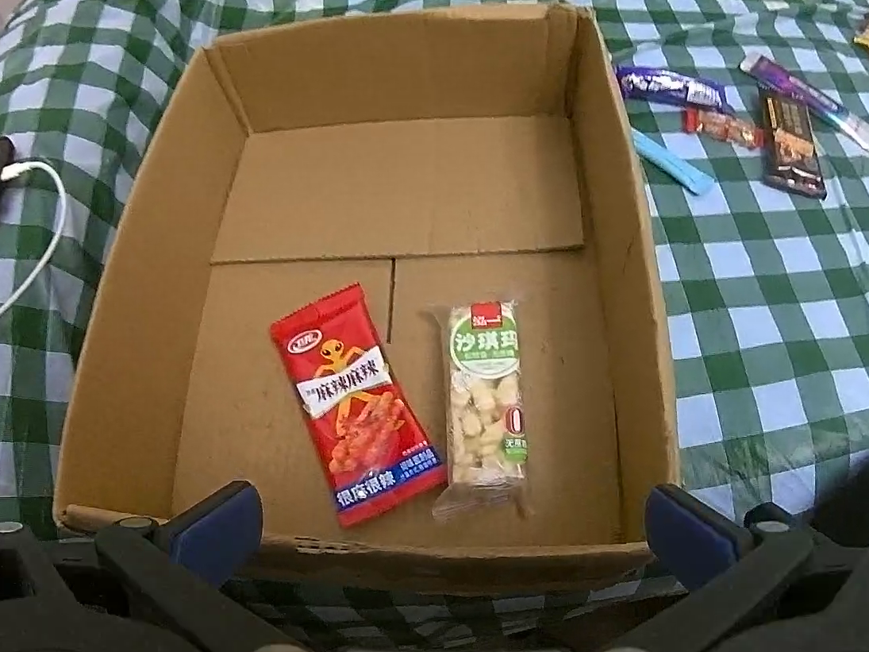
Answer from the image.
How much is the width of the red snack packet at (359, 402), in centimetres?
Something like 5.8 centimetres.
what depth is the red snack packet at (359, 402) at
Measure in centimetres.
It's 33.4 centimetres away.
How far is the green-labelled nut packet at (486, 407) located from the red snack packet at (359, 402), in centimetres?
Approximately 7.6 centimetres.
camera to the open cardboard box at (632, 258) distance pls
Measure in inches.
Approximately 11.0 inches.
